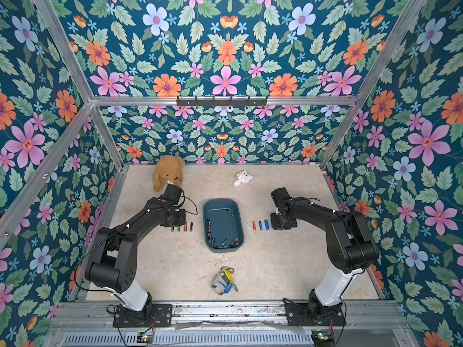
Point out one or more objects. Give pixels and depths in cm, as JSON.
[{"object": "teal plastic storage box", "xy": [223, 226], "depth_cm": 97.5}, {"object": "small white plush bunny", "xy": [242, 177], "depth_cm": 113.1}]
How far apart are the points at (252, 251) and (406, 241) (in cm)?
54.5
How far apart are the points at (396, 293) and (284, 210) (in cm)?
53.6
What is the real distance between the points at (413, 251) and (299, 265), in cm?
37.5
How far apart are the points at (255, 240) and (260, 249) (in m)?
0.041
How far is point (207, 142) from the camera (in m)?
1.161
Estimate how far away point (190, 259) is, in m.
0.891
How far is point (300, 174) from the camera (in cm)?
120.0
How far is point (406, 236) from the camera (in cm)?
75.0
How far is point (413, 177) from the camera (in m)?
0.731
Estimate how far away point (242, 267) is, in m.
0.864
